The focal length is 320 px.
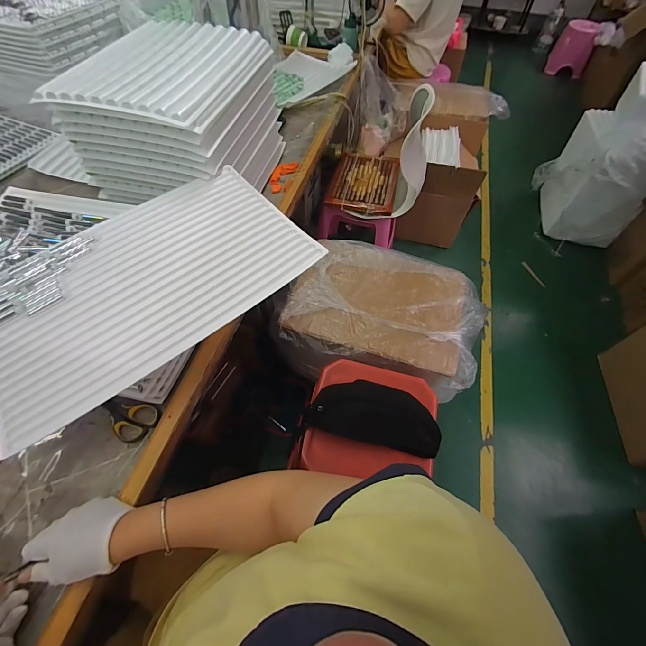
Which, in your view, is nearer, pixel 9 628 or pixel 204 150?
pixel 9 628

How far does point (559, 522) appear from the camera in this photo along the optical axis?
107.0cm

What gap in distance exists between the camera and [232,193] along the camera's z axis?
631 millimetres

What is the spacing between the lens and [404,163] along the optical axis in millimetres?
1067

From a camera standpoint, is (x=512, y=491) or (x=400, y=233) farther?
(x=400, y=233)

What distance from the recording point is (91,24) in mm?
1019

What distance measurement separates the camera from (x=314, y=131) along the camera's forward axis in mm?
1125

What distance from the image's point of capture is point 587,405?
1420 millimetres

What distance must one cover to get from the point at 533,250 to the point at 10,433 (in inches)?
85.23

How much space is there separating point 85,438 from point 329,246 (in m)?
0.791

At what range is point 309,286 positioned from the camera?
3.158 feet

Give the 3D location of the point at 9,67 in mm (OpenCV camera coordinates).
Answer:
(-946, -773, 981)

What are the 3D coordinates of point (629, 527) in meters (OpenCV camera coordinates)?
(1.022, 0.681, 1.082)

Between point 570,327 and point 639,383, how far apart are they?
1.380ft

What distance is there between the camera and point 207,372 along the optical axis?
586 mm

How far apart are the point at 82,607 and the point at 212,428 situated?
2.178 feet

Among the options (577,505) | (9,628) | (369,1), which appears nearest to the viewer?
(9,628)

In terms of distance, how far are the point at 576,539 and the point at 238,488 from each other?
1.231 m

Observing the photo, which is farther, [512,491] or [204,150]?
[512,491]

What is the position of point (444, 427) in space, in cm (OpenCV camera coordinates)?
(45.5, 39.1, 121.4)

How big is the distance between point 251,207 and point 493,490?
3.956 feet

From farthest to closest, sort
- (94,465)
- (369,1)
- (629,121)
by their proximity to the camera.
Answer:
(629,121), (369,1), (94,465)

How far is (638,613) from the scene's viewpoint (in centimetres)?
97.8
